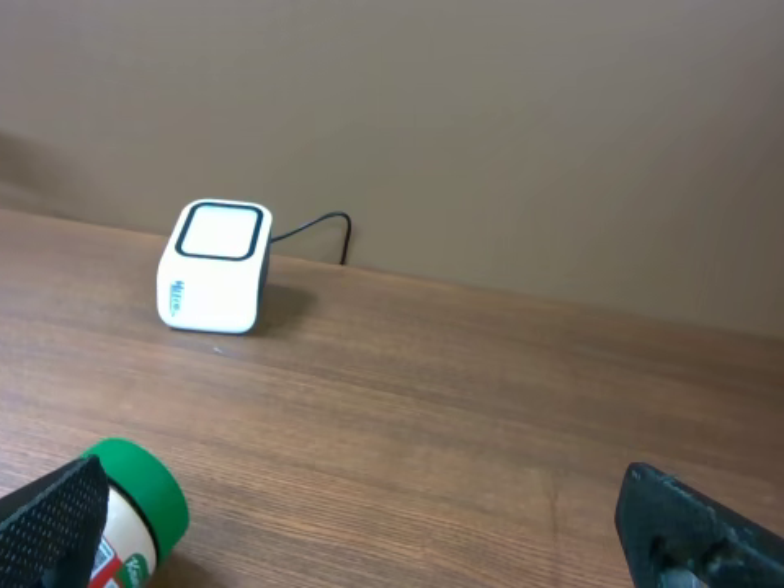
With equal real widths, which would appear wider in the image: the white scanner or the green lid?
Answer:
The green lid.
In the camera's view, which direction should the gripper travel to get farther from the white scanner, right or left?
Answer:
Right.
Hit the green lid sideways toward the farthest side edge of the frame. Which way is that, right or left?
Answer:
Right.
In the OpenGL convention, where the camera looks down the negative z axis, which object has a z value nearer to zero, the green lid or the white scanner?
Answer:
The green lid.
Where should a text box go to avoid covering the white scanner, left or right?
Answer:
Right.
Which direction of camera yaw, right or left, would bring the green lid closer to the middle of the image?
Answer:
Left.
